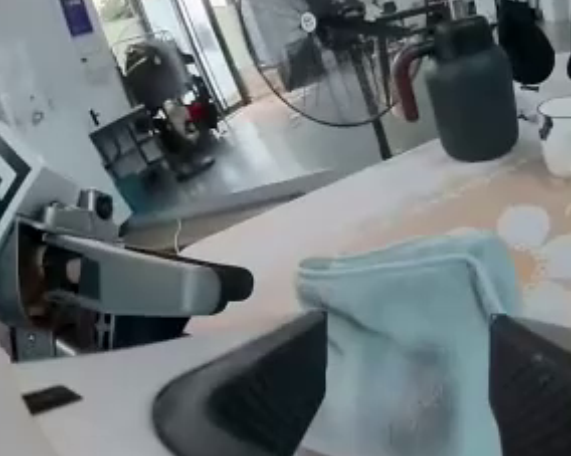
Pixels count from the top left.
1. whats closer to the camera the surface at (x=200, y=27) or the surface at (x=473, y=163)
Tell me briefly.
The surface at (x=473, y=163), I think.
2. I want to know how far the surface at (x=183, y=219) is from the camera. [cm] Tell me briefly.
Looks like 243 centimeters.
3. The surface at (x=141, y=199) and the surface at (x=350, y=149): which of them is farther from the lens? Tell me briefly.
The surface at (x=141, y=199), I'd say.
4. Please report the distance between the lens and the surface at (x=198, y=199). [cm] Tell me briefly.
Around 241 centimeters.
